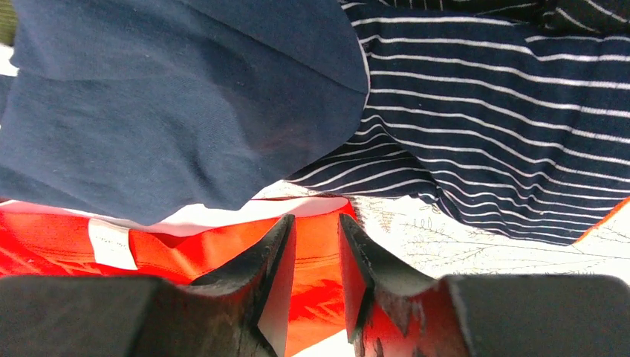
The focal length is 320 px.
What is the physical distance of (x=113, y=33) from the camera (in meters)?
0.08

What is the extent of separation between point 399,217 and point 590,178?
0.290ft

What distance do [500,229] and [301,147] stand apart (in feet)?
0.31

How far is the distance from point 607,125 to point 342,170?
0.286 feet

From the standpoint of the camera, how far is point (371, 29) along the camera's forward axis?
104 millimetres

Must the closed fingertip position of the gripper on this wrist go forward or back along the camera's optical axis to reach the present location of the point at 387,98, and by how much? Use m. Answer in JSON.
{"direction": "back", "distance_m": 0.032}

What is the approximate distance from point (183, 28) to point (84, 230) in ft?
0.68

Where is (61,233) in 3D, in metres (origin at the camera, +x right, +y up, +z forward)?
(-0.181, -0.036, 0.224)

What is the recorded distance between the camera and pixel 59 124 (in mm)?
102

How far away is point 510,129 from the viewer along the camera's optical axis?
0.340 ft

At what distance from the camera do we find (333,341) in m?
0.26

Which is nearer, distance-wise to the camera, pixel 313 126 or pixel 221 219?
pixel 313 126

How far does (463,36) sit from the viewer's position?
9.7cm

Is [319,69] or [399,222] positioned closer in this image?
[319,69]

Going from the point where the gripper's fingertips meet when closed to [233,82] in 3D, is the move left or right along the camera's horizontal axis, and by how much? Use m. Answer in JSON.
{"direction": "left", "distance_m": 0.023}

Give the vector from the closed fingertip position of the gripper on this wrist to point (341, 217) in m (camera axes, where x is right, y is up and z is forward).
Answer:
(0.011, 0.003, -0.010)

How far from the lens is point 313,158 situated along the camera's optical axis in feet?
0.43

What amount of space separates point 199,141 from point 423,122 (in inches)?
3.18

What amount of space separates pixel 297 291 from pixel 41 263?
19.5 centimetres

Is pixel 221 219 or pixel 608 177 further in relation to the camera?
pixel 221 219

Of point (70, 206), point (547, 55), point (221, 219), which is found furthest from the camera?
point (221, 219)

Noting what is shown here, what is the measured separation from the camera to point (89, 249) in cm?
22.5

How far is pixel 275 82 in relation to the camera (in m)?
0.09

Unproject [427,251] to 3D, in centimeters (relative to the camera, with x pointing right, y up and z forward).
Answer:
(6.3, -4.0, 18.5)

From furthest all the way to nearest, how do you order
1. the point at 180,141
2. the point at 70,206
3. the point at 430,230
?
1. the point at 430,230
2. the point at 70,206
3. the point at 180,141

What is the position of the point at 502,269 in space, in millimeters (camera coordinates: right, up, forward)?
(106, -50, 183)

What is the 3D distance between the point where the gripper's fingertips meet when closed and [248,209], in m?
0.06
